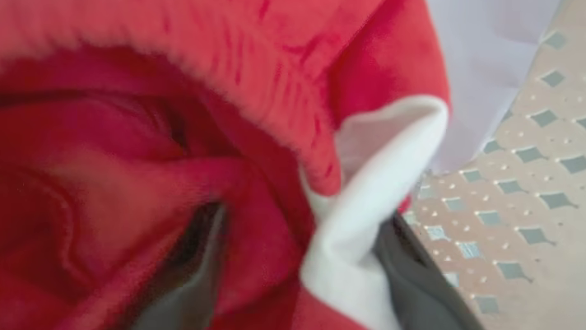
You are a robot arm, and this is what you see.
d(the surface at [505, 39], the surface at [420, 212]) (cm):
6.7
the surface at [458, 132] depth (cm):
15.3
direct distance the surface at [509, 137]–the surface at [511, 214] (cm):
2.8
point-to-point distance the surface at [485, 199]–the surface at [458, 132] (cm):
3.1
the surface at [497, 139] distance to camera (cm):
13.8
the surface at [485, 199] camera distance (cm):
13.3
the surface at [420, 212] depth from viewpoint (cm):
15.2
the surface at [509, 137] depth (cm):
13.5
